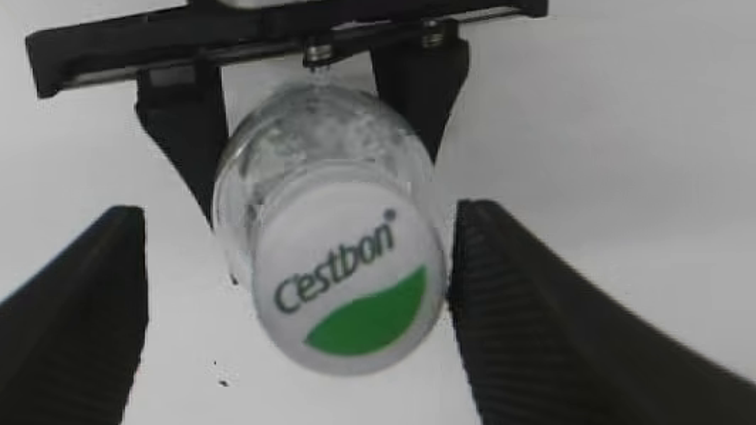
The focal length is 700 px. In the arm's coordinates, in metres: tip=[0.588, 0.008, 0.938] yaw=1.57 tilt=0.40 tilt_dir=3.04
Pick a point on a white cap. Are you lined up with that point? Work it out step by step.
White cap: pixel (350, 286)
Spot straight below the gripper: (304, 257)
Offset right in the image ≈ 0.006 m
Offset up in the image ≈ -0.002 m
Image right, in the arm's axes = (cos(yaw), sin(yaw)) = (cos(1.57), sin(1.57)) = (0.001, 1.000)
Image up, in the arm's axes = (-sin(yaw), cos(yaw)) = (-1.000, 0.001)
Move = offset right × image right + offset up × image up = 0.006 × (0.001, 1.000) + (-0.002) × (-1.000, 0.001) = (0.002, 0.006) m
Goal = tip + move = (0.588, 0.008) + (0.002, 0.006) = (0.590, 0.014) m
Length of the move = √(0.002² + 0.006²) = 0.006 m
Lined up (within 0.02 m)? 0.006 < 0.02, so yes
